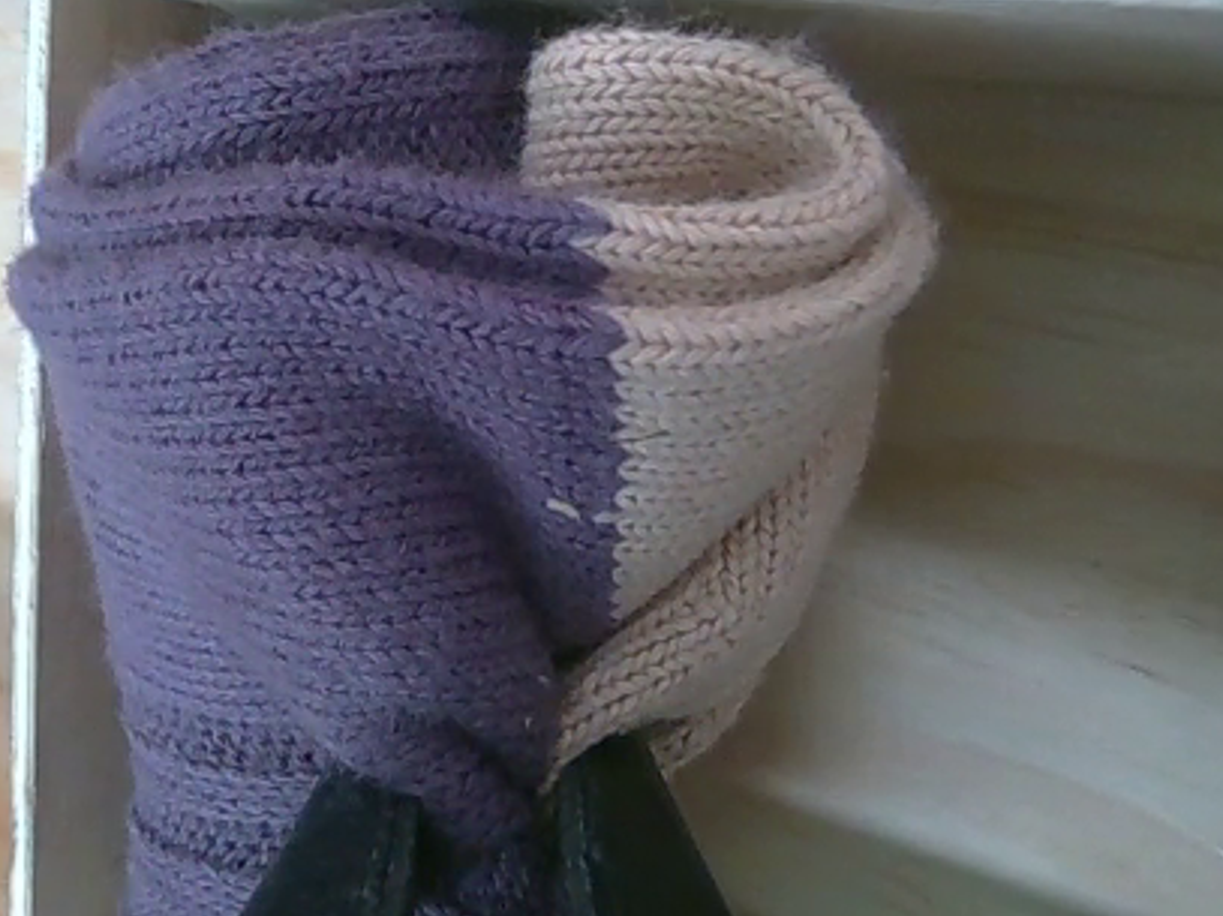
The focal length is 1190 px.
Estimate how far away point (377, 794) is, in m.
0.074
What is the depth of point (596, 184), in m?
0.078
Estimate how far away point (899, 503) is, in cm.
11.4
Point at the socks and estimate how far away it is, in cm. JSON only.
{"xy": [329, 424], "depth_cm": 7.4}
